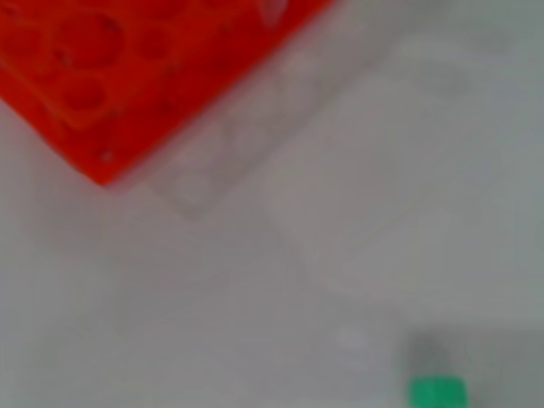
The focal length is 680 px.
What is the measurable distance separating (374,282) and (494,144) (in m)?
0.103

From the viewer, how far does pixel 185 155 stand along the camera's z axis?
1.131ft

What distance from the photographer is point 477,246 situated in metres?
0.332

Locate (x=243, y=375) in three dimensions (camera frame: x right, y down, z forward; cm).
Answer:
(-1.3, 7.5, 30.2)

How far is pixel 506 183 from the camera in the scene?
0.348 meters

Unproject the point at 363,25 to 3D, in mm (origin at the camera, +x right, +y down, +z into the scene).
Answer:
(53, -104, 395)

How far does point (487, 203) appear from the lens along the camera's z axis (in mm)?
342

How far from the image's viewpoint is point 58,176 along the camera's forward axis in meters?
0.338

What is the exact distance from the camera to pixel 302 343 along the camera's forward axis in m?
0.309

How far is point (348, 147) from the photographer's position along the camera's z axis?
35.2 cm

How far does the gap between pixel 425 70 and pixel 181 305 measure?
187 mm

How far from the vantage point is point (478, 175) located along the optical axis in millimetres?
349

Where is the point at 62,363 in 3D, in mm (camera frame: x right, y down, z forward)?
(-89, 68, 300)

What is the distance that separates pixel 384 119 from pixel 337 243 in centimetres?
7.7

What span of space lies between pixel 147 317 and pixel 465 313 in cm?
14.5

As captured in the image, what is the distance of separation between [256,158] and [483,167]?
116 millimetres

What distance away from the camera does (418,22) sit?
399mm

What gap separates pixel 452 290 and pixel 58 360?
17.9 centimetres
